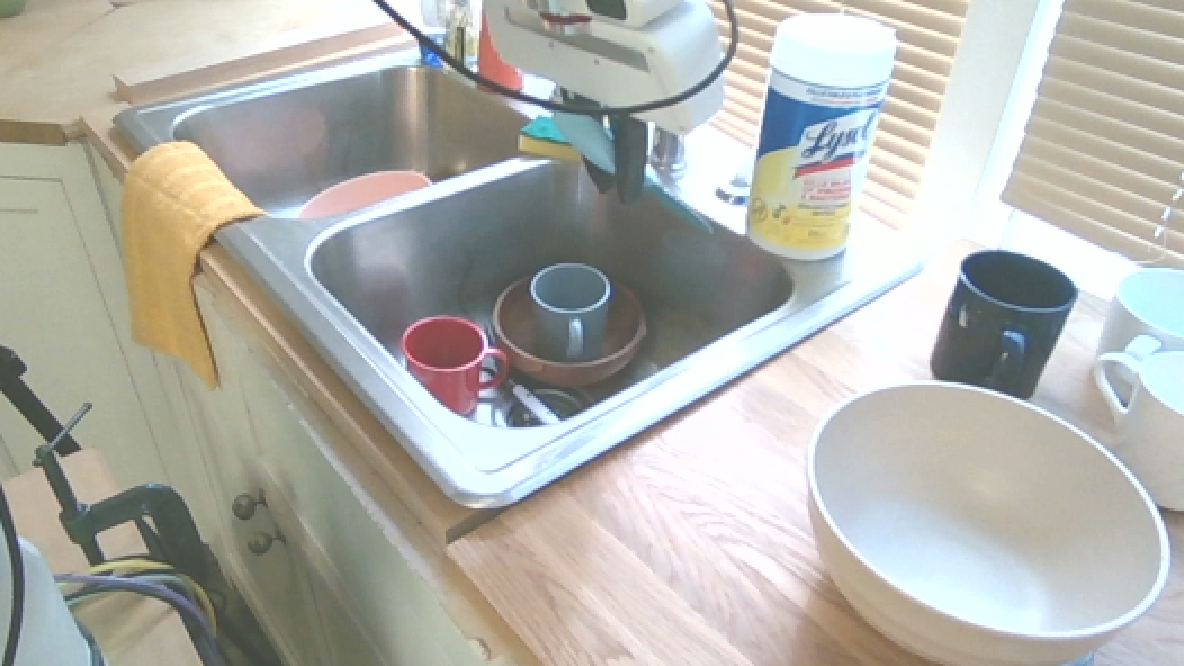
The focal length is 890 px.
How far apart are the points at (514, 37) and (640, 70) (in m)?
0.130
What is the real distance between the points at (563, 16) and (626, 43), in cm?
4.4
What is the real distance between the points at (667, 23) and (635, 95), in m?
0.064
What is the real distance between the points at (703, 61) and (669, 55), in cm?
2.7
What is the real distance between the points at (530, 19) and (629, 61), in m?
0.099
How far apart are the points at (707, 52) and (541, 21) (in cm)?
13.3
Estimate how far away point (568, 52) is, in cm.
59.8
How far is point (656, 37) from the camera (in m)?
0.509
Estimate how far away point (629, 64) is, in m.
0.554
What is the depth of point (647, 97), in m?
0.560
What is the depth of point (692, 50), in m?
0.520
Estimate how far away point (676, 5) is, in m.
0.509
